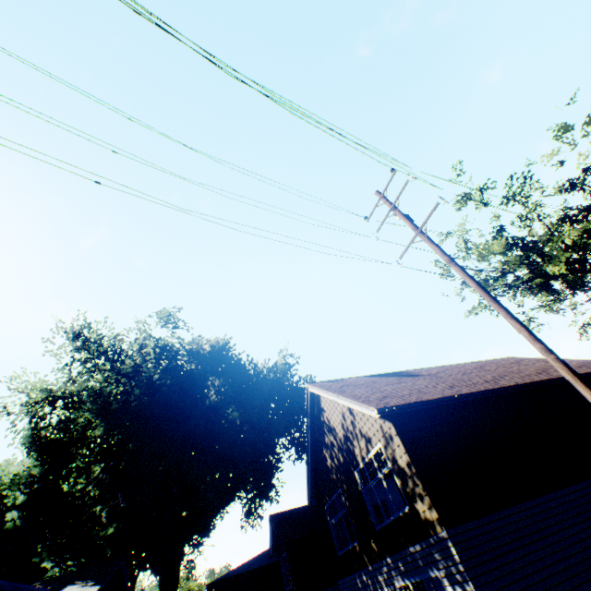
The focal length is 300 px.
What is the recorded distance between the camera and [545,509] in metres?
8.86

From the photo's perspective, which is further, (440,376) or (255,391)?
(255,391)

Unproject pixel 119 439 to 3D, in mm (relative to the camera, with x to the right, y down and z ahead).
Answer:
(-15497, 12650, 26031)

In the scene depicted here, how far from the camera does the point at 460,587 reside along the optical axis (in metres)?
7.50

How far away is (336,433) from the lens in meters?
14.1

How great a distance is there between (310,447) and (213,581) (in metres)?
35.2

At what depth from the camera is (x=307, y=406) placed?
16484 mm

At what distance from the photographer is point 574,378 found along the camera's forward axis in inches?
217

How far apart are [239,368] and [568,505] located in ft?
92.0

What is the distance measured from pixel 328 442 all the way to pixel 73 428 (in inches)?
840

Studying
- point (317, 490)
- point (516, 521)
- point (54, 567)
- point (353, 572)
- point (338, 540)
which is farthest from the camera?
point (54, 567)

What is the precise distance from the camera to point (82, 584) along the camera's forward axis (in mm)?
14242

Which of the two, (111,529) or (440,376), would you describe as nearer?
(440,376)

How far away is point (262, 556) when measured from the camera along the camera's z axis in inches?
1555

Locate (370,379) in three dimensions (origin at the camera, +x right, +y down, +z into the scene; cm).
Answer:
(417, 463, 1638)

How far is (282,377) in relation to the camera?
36.8 meters

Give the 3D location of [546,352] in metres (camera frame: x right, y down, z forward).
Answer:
(5.05, 1.14, 5.95)

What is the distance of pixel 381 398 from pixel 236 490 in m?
25.1

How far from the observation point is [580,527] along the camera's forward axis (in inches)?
341

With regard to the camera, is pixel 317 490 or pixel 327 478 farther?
pixel 317 490

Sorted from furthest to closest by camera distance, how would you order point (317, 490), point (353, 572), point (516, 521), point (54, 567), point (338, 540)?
point (54, 567) > point (317, 490) > point (338, 540) > point (353, 572) > point (516, 521)

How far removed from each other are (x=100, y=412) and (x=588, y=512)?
90.8 feet

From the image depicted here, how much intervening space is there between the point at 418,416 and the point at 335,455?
5.70 m
